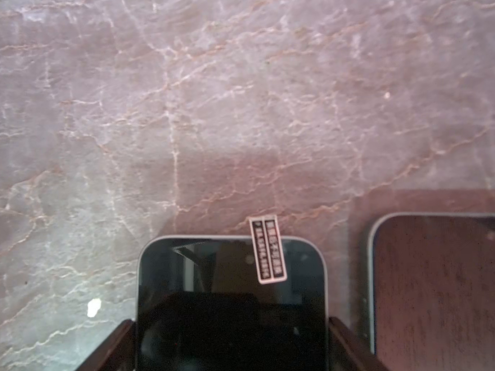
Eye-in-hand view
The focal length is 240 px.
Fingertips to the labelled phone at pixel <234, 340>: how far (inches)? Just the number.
0.3
